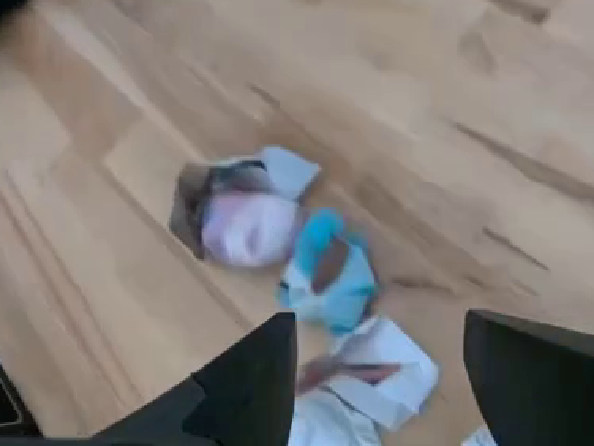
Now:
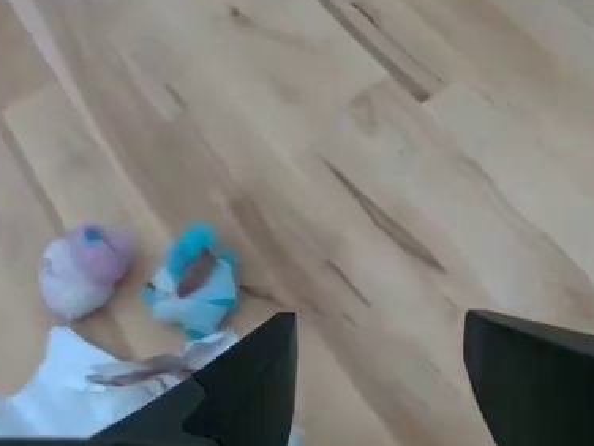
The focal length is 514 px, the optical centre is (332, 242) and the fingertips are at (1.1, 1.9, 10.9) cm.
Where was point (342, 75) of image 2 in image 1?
[439, 21]
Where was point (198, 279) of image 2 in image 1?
[332, 271]
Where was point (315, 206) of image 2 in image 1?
[449, 172]
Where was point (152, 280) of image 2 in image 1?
[284, 279]
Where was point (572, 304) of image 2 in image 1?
out of view
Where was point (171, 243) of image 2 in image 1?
[297, 242]
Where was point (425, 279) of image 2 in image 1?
out of view
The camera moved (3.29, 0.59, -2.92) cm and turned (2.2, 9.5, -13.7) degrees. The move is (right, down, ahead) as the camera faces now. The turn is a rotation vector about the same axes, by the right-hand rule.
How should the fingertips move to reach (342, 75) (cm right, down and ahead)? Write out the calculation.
Match in image 1: (439, 21)
Lens distortion: small
Without the rotation = (439, 21) rotated by (-2.2, -9.5, 13.7) degrees = (397, 70)
Parallax in x = 397 - 342 = 55 px
Pixels from centre = 397 - 332 = 65 px
Depth = (focal length · move right - pixels from centre · move ahead) / parallax = (514 · 3.29 - 65 · (-2.92)) / 55 = (1691.06 - (-189.8)) / 55 = 1880.86 / 55 = 34.2 cm
Right of the camera = (x - centre x) · depth / focal length = (342 - 332) · 34.2 / 514 = 0.7 cm
Down from the camera = (y - centre y) · depth / focal length = (75 - 242) · 34.2 / 514 = -11.1 cm
Offset = (right, down, depth) - fingertips = (0.7, -11.1, 34.2) - (1.1, 1.9, 10.9) = (-0.4, -13.0, 23.3) cm
Between the fingers? no
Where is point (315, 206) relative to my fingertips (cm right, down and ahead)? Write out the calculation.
Match in image 1: (449, 172)
Lens distortion: small
Without the rotation = (449, 172) rotated by (-2.2, -9.5, 13.7) degrees = (373, 212)
Parallax in x = 373 - 315 = 58 px
Pixels from centre = 373 - 332 = 41 px
Depth = (focal length · move right - pixels from centre · move ahead) / parallax = (514 · 3.29 - 41 · (-2.92)) / 58 = (1691.06 - (-119.72)) / 58 = 1810.78 / 58 = 31.2 cm
Right of the camera = (x - centre x) · depth / focal length = (315 - 332) · 31.2 / 514 = -1.0 cm
Down from the camera = (y - centre y) · depth / focal length = (206 - 242) · 31.2 / 514 = -2.2 cm
Offset = (right, down, depth) - fingertips = (-1.0, -2.2, 31.2) - (1.1, 1.9, 10.9) = (-2.1, -4.1, 20.3) cm
Between the fingers? no
